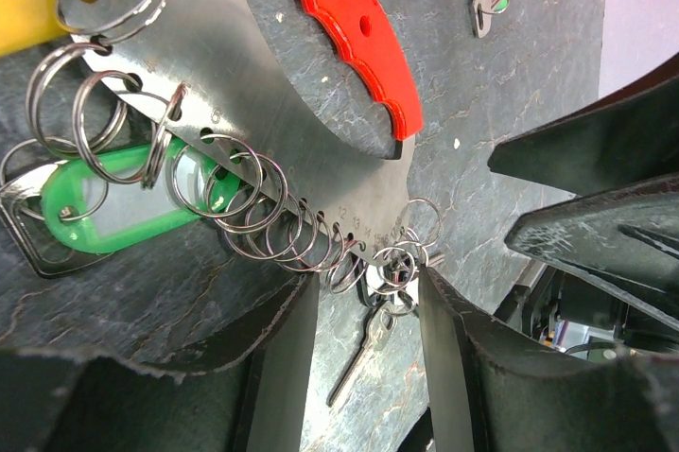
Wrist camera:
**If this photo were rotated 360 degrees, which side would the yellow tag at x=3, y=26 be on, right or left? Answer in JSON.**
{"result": "left"}

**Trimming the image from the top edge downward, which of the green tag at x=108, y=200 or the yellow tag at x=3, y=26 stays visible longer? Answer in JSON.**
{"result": "the green tag"}

